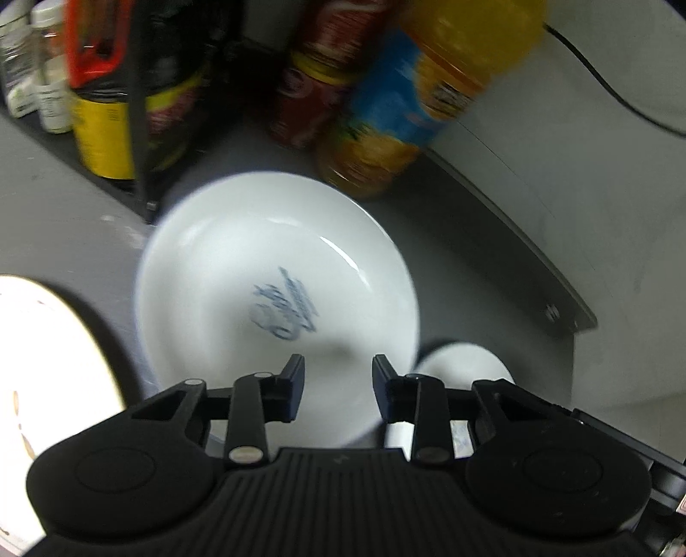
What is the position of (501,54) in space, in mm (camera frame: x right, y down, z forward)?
(102, -146, 142)

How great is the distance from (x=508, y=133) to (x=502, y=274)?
18.6 centimetres

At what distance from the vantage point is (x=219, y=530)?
0.123ft

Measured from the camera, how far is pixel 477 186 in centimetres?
32.9

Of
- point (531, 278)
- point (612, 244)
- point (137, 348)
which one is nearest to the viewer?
point (137, 348)

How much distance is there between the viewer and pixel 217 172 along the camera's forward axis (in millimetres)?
253

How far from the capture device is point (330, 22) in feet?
0.578

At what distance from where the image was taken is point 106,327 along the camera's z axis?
0.180m

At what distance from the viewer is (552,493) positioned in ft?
0.134

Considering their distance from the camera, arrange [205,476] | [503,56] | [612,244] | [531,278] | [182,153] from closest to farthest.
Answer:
[205,476] < [503,56] < [182,153] < [612,244] < [531,278]

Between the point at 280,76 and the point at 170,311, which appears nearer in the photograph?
the point at 170,311

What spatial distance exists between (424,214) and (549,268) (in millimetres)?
196

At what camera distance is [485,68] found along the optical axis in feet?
0.508

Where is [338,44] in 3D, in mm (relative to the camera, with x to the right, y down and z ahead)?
(-1, -185, 194)

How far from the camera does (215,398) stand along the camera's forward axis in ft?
0.300

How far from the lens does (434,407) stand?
82 mm

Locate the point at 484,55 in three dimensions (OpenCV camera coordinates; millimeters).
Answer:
(90, -144, 144)

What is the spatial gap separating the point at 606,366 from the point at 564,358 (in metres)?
0.250

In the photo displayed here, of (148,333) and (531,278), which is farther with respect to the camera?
(531,278)

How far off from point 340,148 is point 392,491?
10.08 inches

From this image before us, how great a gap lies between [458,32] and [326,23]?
0.099 metres

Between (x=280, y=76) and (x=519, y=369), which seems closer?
(x=280, y=76)

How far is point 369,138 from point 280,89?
0.096 metres
